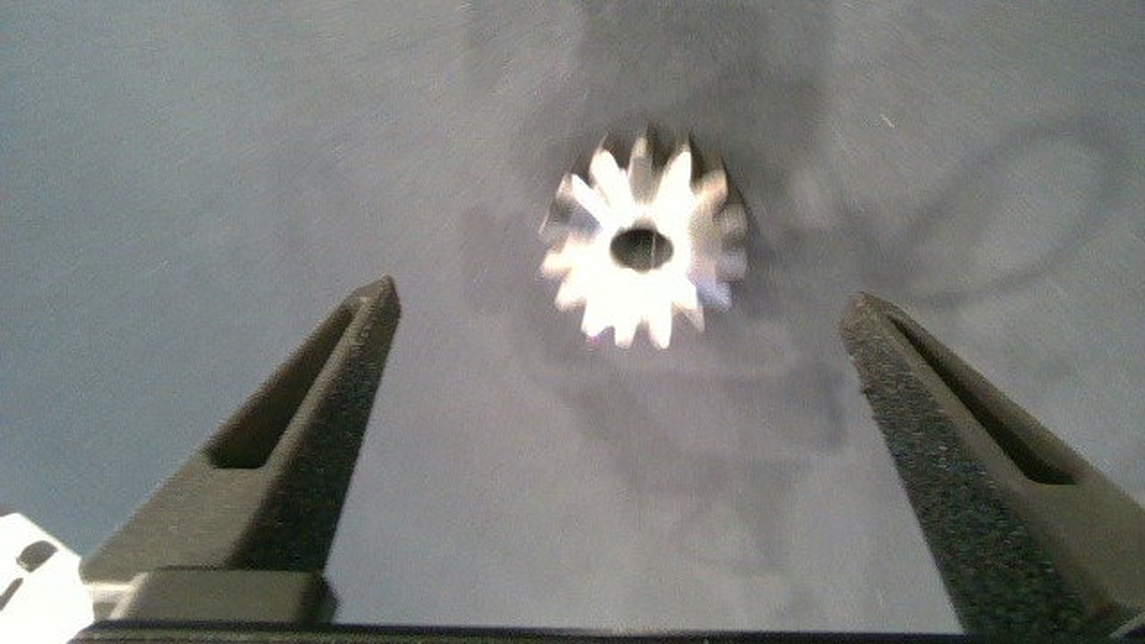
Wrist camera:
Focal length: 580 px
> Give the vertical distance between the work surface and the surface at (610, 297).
3.2 centimetres
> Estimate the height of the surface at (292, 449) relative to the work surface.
11.3 centimetres
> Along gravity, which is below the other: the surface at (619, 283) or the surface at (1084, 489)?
the surface at (619, 283)
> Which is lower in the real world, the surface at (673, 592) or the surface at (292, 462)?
the surface at (673, 592)
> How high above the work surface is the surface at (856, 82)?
0.0 centimetres
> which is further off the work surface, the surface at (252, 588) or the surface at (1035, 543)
the surface at (252, 588)
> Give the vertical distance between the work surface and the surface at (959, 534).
10.0 centimetres
